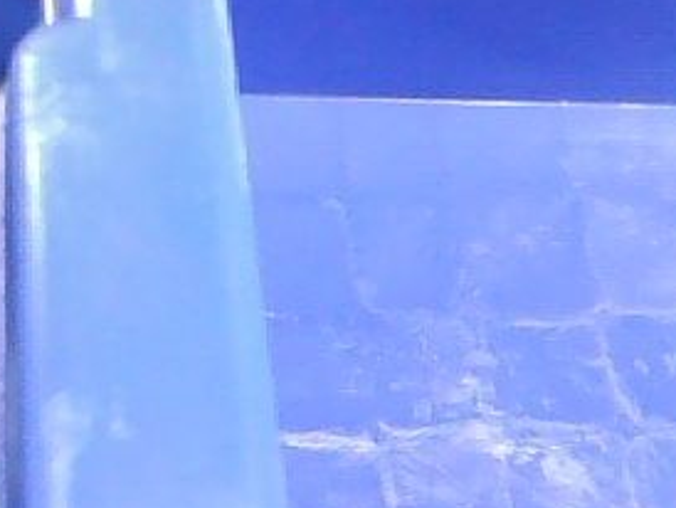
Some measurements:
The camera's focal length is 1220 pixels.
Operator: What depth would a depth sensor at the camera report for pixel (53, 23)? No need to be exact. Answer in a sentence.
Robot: The distance between the lens and pixel (53, 23) is 108 mm.
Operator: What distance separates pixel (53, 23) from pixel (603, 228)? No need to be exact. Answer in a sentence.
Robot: The real-world distance between pixel (53, 23) and pixel (603, 228) is approximately 242 mm.
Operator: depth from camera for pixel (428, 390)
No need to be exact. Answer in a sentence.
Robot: The distance between the camera and pixel (428, 390) comes out to 300 mm.
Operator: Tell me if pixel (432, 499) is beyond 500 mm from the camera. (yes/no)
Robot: no
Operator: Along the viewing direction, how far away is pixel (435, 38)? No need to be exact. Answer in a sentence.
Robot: The distance from the camera to pixel (435, 38) is 308 mm.
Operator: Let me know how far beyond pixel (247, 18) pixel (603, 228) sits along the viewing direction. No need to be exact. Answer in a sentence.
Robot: The additional distance from the camera to pixel (603, 228), beyond pixel (247, 18), is 44 mm.
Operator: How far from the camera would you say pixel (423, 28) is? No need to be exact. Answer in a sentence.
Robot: By my estimate, pixel (423, 28) is 304 mm from the camera.
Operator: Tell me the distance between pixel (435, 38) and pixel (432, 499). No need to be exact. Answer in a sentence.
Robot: The estimated distance from pixel (432, 499) to pixel (435, 38) is 111 mm.
